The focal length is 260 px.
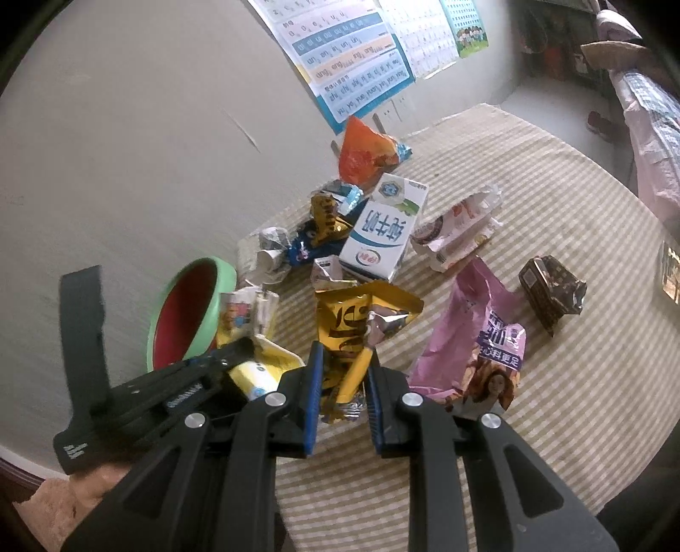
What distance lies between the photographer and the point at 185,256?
0.525 meters

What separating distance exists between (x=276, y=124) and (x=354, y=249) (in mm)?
467

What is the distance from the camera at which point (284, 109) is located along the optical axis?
49.7cm

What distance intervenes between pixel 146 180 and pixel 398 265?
0.511 m

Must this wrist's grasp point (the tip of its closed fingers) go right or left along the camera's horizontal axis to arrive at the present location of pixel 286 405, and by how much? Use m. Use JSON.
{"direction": "left", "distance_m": 0.019}

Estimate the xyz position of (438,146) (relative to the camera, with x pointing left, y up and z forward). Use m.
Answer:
(-0.146, 0.211, 0.331)

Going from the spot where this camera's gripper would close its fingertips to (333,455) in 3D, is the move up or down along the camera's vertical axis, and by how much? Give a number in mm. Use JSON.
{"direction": "down", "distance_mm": 109}

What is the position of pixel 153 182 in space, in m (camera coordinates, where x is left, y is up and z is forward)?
(0.384, 0.213, 0.399)

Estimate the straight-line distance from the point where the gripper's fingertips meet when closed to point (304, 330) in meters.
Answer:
0.148

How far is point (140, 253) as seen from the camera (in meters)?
0.447

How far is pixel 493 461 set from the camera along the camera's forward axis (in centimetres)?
4.7

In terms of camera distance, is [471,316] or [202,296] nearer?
[471,316]

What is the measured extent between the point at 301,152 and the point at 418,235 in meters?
0.492

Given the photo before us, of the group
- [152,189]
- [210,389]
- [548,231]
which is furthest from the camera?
[152,189]

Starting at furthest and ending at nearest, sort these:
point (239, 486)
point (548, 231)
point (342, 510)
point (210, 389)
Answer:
point (548, 231), point (342, 510), point (210, 389), point (239, 486)

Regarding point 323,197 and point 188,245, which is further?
point 188,245

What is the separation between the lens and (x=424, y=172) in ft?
1.033

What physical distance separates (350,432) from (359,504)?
6.7 centimetres

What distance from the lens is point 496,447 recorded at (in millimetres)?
51

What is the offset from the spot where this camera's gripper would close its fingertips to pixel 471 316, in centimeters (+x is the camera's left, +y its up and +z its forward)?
(-8.9, 1.6, 3.4)

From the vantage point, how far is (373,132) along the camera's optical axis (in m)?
0.277

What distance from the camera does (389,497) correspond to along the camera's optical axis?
0.155 meters

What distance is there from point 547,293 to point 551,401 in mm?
84

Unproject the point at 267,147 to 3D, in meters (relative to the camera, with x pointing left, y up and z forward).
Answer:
(0.171, 0.321, 0.526)

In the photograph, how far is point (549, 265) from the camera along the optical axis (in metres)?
0.171

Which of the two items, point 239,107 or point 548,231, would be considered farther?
point 239,107

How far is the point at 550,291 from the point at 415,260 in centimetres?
13.8
